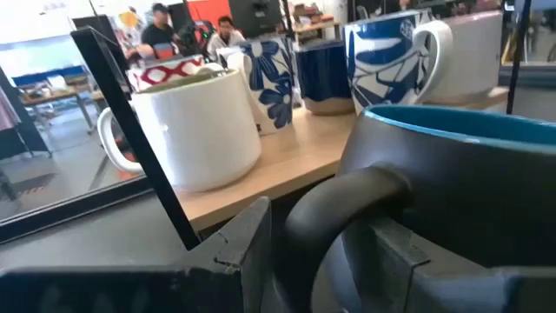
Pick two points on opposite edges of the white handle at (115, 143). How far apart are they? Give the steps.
Real span ≈ 5.7 cm
Edges: (100, 115), (130, 171)
Span in pixels = sqrt((130 - 100)^2 + (171 - 115)^2) = 64 px
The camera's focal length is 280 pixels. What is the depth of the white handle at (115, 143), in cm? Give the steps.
Distance from the camera = focal length * real span / span in pixels = 280 * 5.7 / 64 = 24.9 cm
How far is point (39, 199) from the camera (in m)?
2.500
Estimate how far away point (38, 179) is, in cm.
301.4
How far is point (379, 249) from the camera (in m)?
0.073
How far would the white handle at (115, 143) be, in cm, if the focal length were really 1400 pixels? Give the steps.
Distance from the camera = focal length * real span / span in pixels = 1400 * 5.7 / 64 = 124.7 cm
